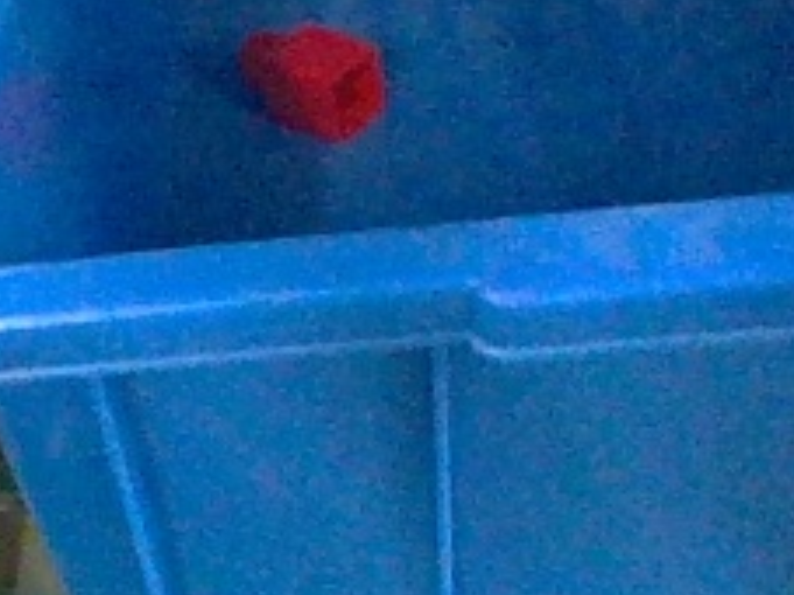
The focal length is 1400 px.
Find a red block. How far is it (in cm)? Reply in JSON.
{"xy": [313, 75], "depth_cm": 55.9}
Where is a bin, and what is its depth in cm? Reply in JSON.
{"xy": [550, 313], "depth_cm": 24.1}
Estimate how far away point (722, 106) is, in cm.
56.7
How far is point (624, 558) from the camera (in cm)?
30.7
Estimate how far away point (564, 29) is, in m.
0.62
